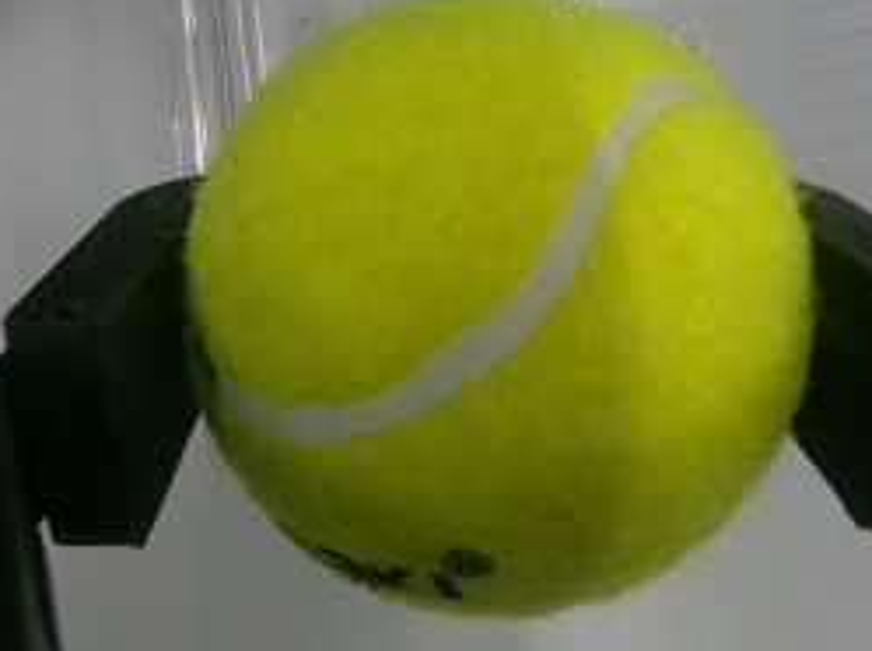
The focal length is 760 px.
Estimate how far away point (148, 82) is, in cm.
23.6
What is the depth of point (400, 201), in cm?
6.6
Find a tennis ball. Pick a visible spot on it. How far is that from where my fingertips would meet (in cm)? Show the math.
Where the fingertips would meet: pixel (479, 285), depth ≈ 11.2 cm
Tennis ball: pixel (499, 271), depth ≈ 6.3 cm
Forward = object depth - fingertip depth = 6.3 - 11.2 = -4.9 cm
Right of the fingertips ≈ -0.2 cm
Down from the fingertips ≈ -0.4 cm
Distance = sqrt(forward^2 + right^2 + down^2) = sqrt((-4.9)^2 + (-0.2)^2 + (-0.4)^2) = 4.9 cm
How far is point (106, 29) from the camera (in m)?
0.240
